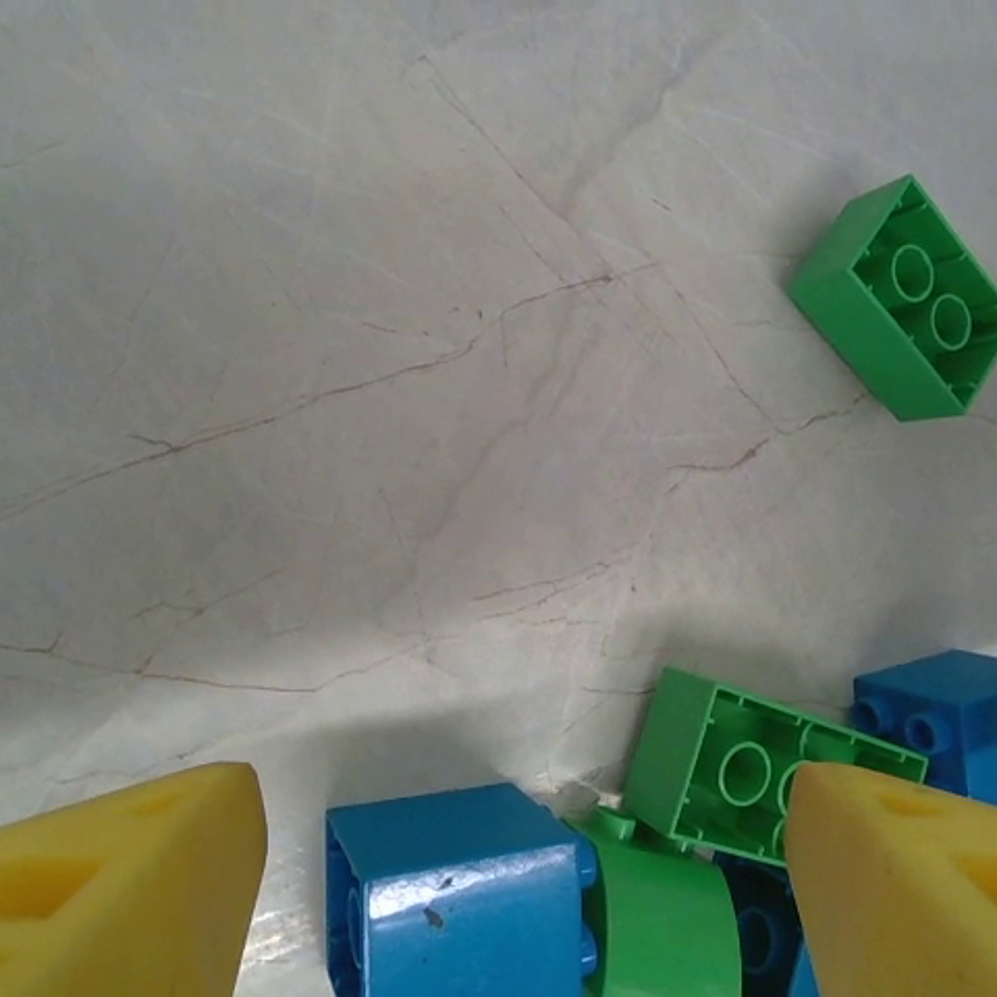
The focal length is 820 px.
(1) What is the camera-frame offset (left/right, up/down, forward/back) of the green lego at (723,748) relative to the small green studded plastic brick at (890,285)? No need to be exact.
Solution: 2 inches left; 4 inches down; 1 inch back.
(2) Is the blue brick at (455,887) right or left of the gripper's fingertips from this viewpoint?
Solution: Left.
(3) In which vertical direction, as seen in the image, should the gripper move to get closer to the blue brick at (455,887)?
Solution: Down.
